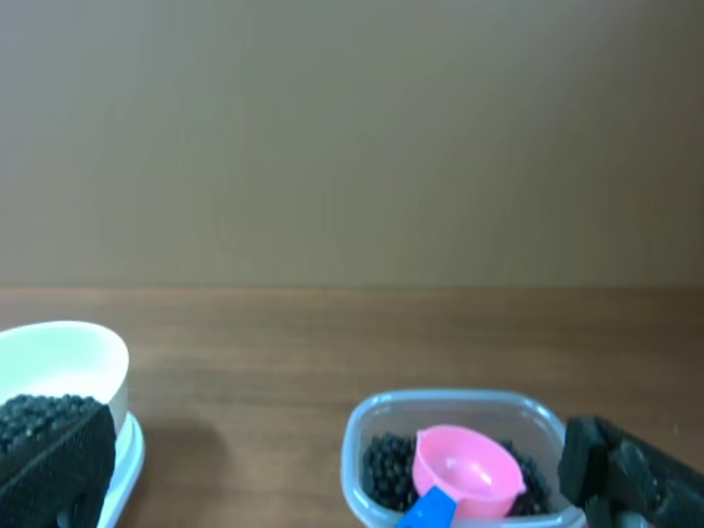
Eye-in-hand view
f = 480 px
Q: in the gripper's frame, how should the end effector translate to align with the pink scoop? 8.6 cm right, then 21.2 cm down
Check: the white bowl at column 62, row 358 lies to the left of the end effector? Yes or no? Yes
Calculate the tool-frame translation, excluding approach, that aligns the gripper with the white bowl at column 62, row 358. 25.4 cm left, then 18.1 cm down
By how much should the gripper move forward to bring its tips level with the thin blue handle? Around 12.3 cm
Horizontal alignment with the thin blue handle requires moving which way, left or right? Right
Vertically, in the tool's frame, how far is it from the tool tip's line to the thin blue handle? 17.4 cm down
